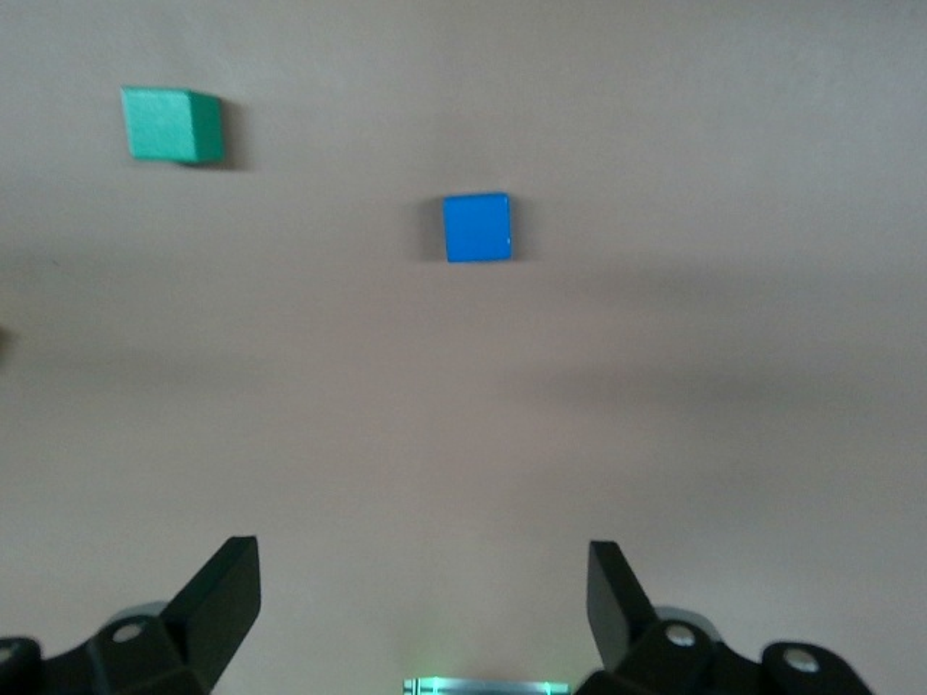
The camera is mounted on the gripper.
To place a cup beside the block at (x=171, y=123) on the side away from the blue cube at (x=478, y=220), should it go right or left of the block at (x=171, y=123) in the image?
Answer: Left.
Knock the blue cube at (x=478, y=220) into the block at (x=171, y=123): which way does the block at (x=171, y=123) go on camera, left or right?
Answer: Left.
